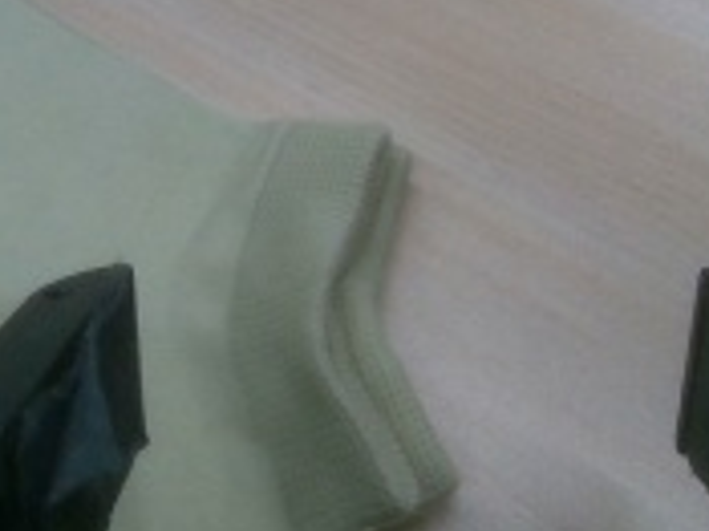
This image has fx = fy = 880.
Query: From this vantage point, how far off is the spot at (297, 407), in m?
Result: Approximately 0.132 metres.
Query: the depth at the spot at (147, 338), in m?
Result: The camera is 0.149 metres from the spot at (147, 338).
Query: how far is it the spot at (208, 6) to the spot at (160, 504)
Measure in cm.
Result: 10.5 centimetres or so.
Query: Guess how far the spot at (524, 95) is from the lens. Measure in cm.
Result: It's about 16.9 centimetres away.
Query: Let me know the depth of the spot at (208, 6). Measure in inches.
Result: Roughly 7.3 inches from the viewpoint.
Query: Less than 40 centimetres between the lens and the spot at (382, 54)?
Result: Yep.
